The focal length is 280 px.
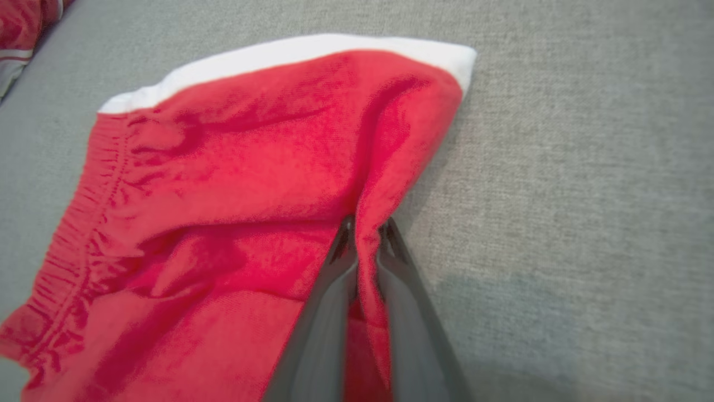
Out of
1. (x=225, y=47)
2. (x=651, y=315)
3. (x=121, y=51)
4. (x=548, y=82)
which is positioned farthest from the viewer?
(x=121, y=51)

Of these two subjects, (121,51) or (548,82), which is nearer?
(548,82)

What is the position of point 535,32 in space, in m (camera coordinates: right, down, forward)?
(0.072, -0.067, 0.107)

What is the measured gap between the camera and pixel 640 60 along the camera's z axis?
0.093m

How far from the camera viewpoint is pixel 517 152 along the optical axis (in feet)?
0.314

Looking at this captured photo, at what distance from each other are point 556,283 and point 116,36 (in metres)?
0.330

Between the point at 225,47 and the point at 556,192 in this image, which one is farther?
the point at 225,47

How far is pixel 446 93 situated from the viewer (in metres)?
0.086

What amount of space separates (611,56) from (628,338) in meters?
0.095

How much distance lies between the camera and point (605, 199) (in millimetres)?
84

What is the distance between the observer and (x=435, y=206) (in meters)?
0.099

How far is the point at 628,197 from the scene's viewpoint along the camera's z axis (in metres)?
0.083

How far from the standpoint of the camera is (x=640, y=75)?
0.091 meters

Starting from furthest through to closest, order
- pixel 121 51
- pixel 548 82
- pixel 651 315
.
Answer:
pixel 121 51
pixel 548 82
pixel 651 315

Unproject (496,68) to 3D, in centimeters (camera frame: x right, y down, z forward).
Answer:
(5.5, -5.1, 10.7)

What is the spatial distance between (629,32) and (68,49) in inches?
16.09

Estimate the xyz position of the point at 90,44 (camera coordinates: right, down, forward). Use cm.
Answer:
(-23.3, -13.6, 22.8)

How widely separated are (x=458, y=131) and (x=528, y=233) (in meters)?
0.043

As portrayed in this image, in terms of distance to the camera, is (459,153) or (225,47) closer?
(459,153)

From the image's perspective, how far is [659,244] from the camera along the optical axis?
0.077 m

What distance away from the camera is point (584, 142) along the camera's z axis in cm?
9.1

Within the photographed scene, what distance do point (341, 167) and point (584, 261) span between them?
8.1cm
